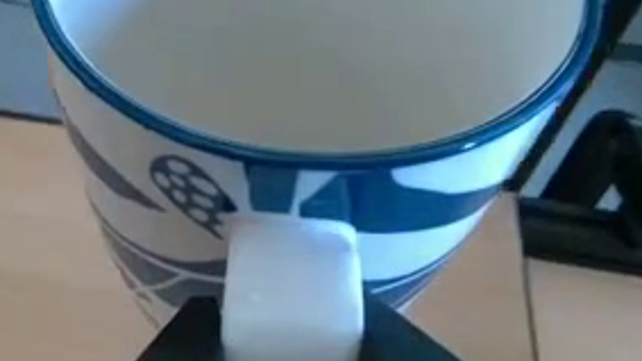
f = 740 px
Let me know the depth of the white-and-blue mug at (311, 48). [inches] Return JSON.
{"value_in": 6.1}
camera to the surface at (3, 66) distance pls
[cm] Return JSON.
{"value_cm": 151.0}
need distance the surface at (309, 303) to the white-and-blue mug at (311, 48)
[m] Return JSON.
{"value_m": 0.079}
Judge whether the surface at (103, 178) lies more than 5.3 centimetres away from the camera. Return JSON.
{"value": true}
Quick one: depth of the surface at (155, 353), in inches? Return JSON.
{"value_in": 3.2}
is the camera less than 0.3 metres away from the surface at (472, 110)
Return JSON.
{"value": true}
